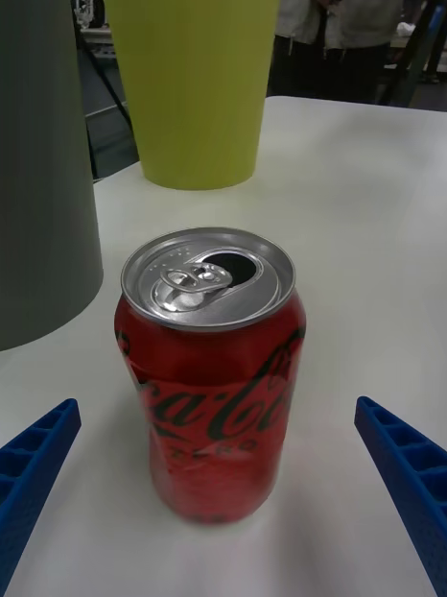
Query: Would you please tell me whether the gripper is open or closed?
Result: The gripper is open, with its two fingers spread apart.
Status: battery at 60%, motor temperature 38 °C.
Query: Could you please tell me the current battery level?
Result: The battery level is 60%.
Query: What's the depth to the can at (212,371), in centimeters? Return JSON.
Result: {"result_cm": 10.6}
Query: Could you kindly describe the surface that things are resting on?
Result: They are resting on a smooth white surface that looks like a tabletop.
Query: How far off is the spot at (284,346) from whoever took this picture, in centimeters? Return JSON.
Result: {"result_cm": 11.5}
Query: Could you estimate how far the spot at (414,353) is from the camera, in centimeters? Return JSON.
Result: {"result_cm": 26.5}
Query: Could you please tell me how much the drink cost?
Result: Sorry, the photo can't show that.
